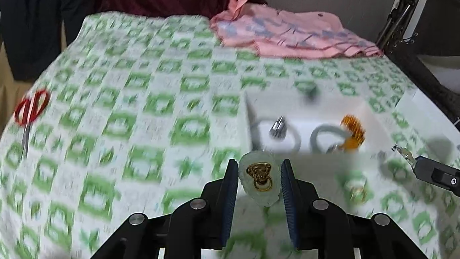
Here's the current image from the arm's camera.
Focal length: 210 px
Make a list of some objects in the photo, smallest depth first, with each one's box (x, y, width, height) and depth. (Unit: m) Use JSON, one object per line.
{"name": "beige ring", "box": [350, 186, 18, 17], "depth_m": 0.211}
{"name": "silver ring", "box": [326, 144, 18, 10], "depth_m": 0.253}
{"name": "silver ring", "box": [250, 118, 51, 34], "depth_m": 0.255}
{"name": "white box", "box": [245, 91, 149, 104], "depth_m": 0.260}
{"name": "silver ring", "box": [310, 125, 43, 29], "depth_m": 0.267}

